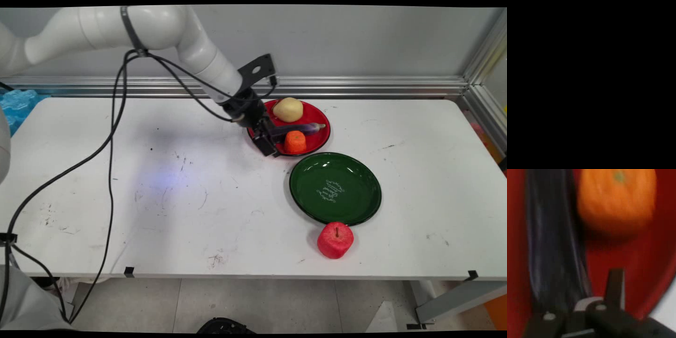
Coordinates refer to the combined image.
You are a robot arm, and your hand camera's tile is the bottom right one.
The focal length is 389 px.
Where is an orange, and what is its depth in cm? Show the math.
Pixel: (618, 187)
Edge pixels: (578, 189), (656, 193)
Size in the image = √((656 − 578)² + (193 − 189)²) = 78 px
Actual size ≈ 5.2 cm
Depth = focal length × actual size ÷ size in the image = 389 × 5.2 ÷ 78 = 25.9 cm
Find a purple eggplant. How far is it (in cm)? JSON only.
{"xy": [549, 217], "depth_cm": 25.7}
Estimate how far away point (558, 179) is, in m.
0.267
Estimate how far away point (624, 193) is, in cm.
24.9
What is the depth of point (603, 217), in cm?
25.0
